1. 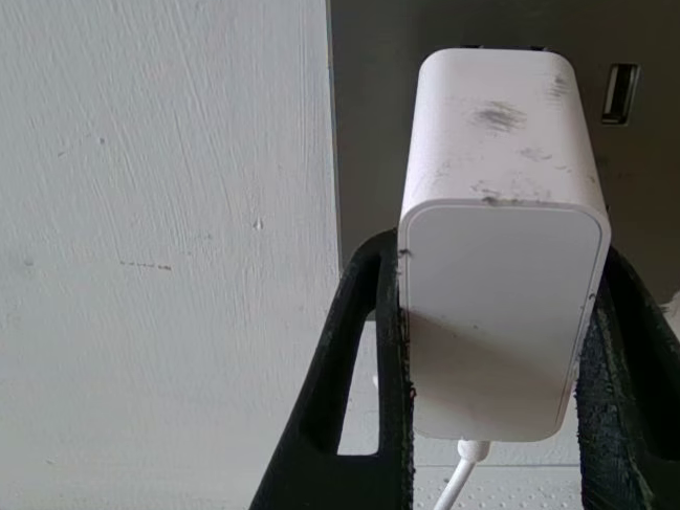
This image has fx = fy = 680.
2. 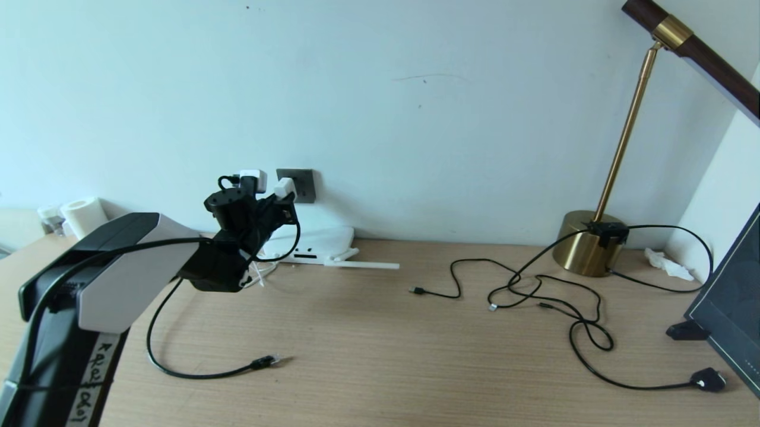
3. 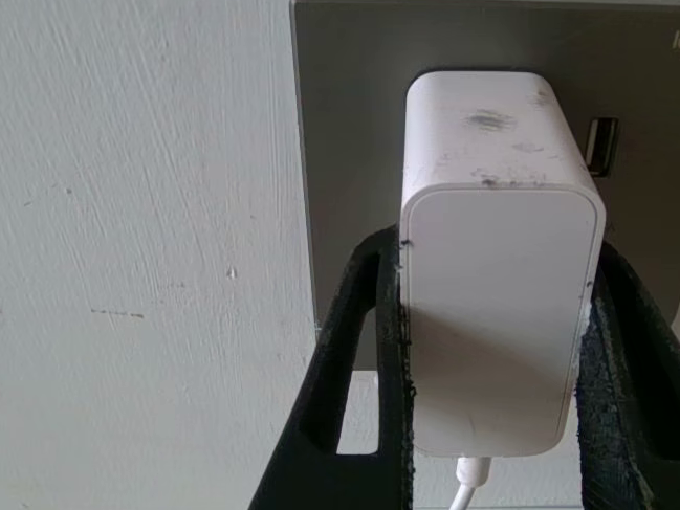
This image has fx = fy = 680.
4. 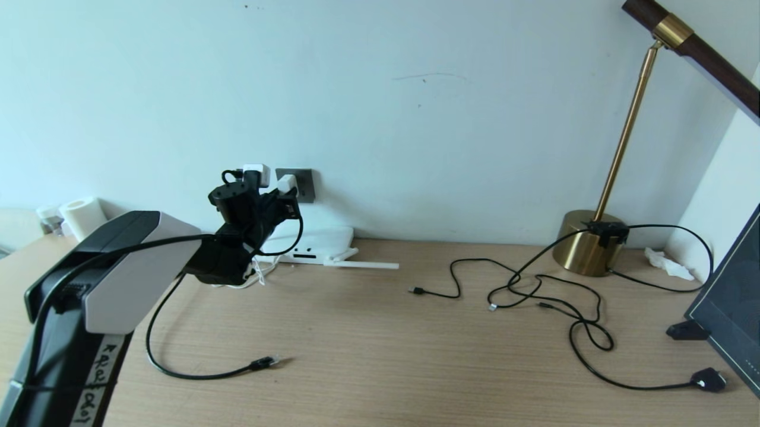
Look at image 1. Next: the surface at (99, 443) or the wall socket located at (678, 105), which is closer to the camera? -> wall socket located at (678, 105)
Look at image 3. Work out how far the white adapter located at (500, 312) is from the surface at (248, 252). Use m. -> 0.079
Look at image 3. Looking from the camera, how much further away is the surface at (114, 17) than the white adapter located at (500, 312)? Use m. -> 0.034
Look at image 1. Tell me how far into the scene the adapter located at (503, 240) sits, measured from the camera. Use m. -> 0.100
